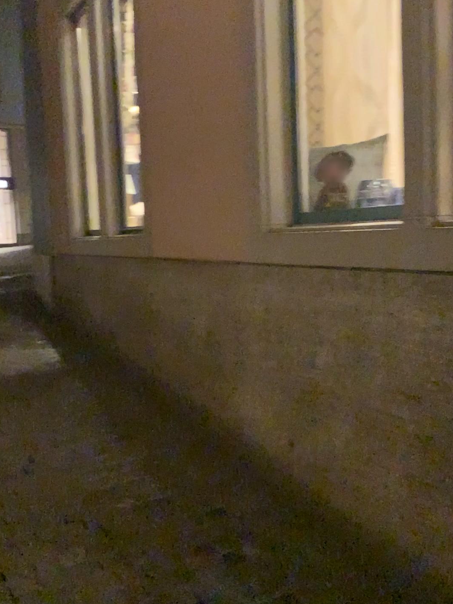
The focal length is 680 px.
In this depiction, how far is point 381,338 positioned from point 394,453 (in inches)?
15.4

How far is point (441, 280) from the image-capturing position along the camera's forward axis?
2.10 meters

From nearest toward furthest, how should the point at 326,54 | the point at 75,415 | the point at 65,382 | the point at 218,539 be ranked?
the point at 218,539 < the point at 326,54 < the point at 75,415 < the point at 65,382

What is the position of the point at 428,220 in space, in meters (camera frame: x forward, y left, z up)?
(2.15, -0.64, 0.26)

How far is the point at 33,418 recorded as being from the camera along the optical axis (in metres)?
3.92

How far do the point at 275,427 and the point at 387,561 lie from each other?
31.3 inches

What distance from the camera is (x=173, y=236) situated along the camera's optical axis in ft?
13.3

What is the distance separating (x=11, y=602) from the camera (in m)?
2.28

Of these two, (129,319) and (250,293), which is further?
(129,319)

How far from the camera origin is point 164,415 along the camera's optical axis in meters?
3.95

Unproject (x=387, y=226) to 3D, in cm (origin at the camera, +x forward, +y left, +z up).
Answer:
(235, -56, 26)

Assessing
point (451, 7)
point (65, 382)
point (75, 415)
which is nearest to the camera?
point (451, 7)

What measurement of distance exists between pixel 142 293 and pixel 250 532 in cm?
213

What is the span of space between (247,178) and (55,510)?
5.53 ft

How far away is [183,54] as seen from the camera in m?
3.73

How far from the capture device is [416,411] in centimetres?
223

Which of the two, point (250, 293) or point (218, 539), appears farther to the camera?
point (250, 293)

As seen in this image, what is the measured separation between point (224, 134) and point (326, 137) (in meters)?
0.53

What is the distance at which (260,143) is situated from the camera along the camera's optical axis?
310cm

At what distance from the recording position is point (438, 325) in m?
2.12

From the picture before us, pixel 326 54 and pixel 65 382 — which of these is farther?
pixel 65 382

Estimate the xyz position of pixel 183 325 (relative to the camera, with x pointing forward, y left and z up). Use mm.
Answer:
(3931, 248, -136)

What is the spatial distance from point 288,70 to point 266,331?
47.2 inches
